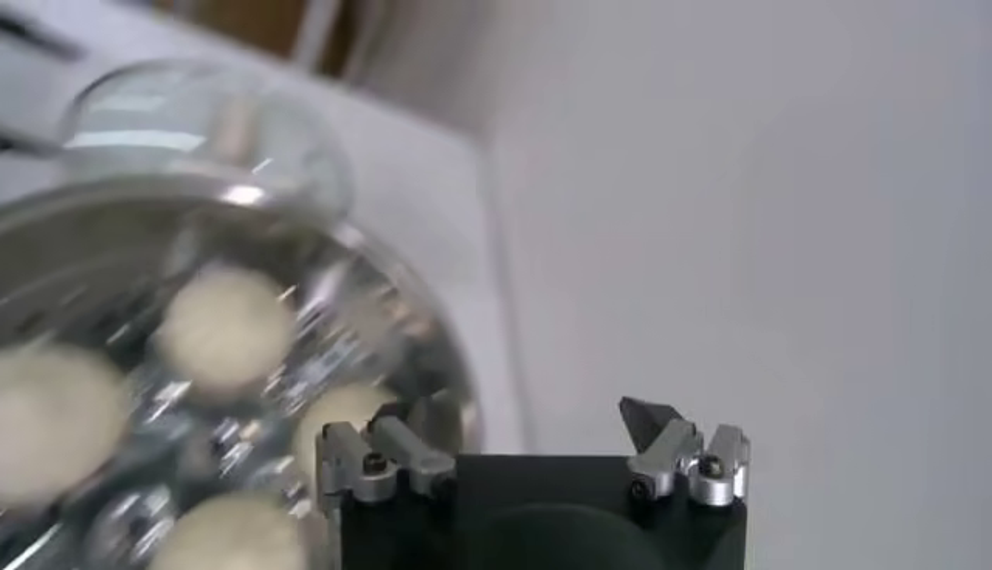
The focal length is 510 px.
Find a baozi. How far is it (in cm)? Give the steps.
Location: (225, 326)
Endpoints: (186, 286), (270, 370)
Size in pixels = √((270 - 186)² + (370 - 286)²) = 119 px
Real size ≈ 7.5 cm
Distance = focal length × real size / size in pixels = 510 × 7.5 / 119 = 32.1 cm
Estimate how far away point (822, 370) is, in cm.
36.2
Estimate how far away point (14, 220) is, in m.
0.249
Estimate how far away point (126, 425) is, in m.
0.279
